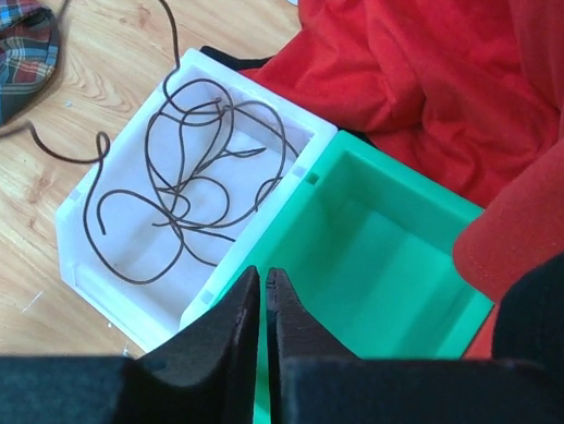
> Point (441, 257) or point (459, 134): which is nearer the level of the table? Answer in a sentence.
Point (441, 257) is lower.
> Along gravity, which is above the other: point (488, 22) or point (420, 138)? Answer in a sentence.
Point (488, 22) is higher.
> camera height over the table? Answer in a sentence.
It's 13.0 inches up.
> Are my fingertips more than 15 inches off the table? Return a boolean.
False
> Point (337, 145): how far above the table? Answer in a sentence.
It's 3.1 inches up.
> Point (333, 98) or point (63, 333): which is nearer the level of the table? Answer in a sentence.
Point (63, 333) is lower.
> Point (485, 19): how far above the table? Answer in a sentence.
It's 2.2 inches up.
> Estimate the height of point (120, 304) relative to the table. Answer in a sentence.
Its height is 1.6 inches.
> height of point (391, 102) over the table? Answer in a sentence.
Its height is 2.1 inches.
